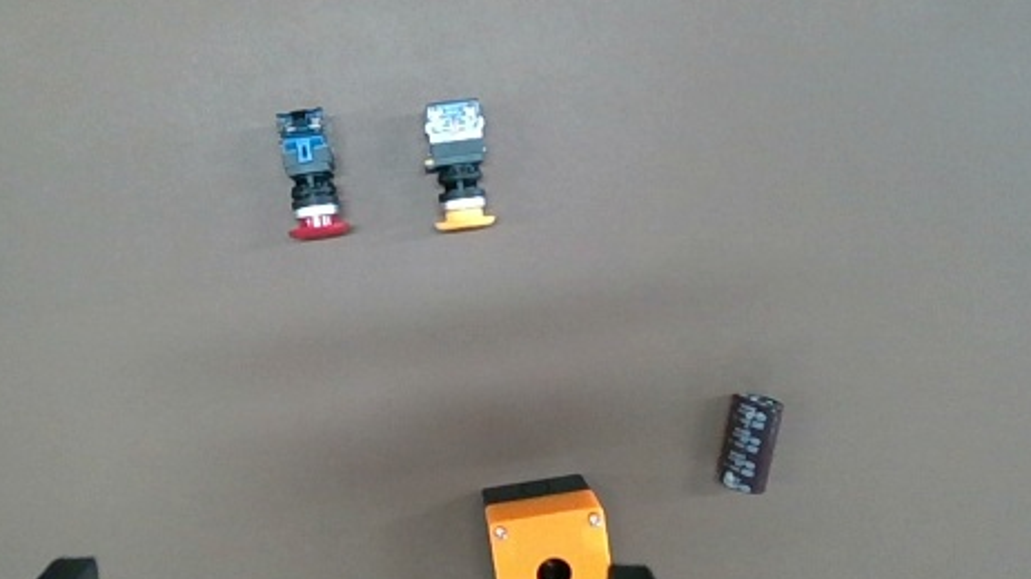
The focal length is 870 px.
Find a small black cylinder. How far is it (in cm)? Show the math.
Location: (751, 444)
Edges: (739, 490), (759, 394)
Span in the image = √((759 - 739)² + (490 - 394)²) = 98 px
True span ≈ 6.5 cm
Depth = focal length × true span / span in the image = 870 × 6.5 / 98 = 57.7 cm
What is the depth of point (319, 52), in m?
0.561
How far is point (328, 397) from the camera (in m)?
0.588
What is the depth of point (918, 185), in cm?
57.2
